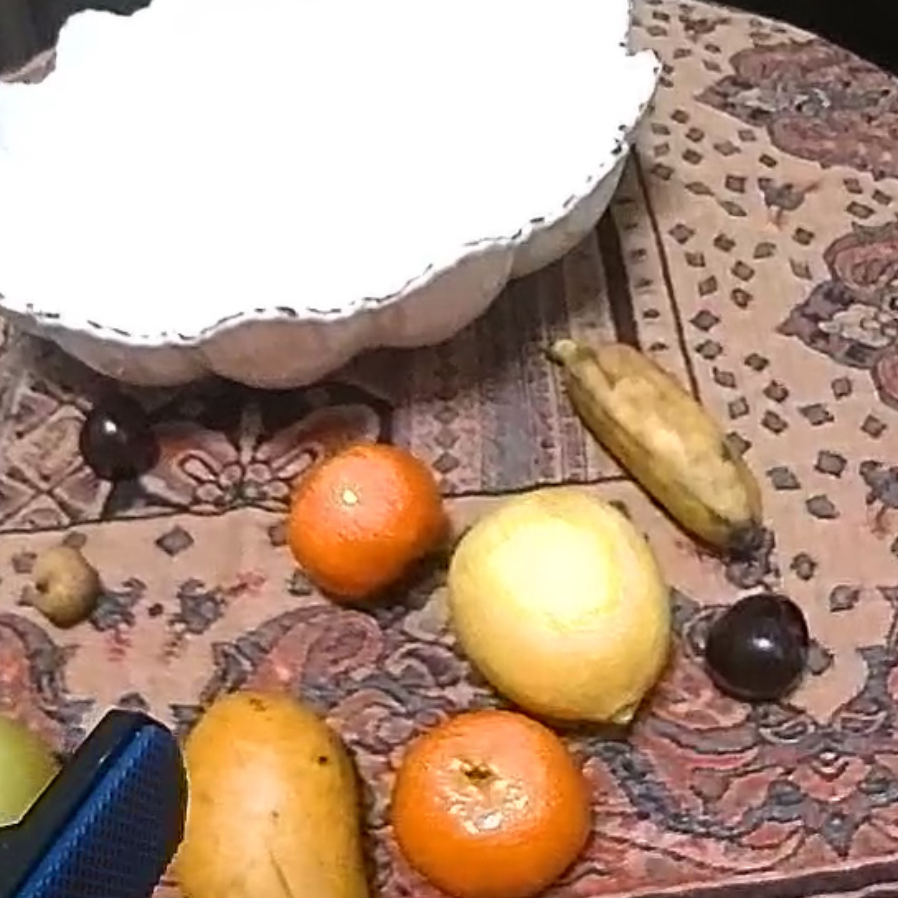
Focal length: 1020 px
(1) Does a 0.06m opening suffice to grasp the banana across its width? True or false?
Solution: true
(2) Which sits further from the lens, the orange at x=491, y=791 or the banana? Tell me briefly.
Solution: It's the banana.
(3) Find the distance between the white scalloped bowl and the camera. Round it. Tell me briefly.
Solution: 0.40m from the camera.
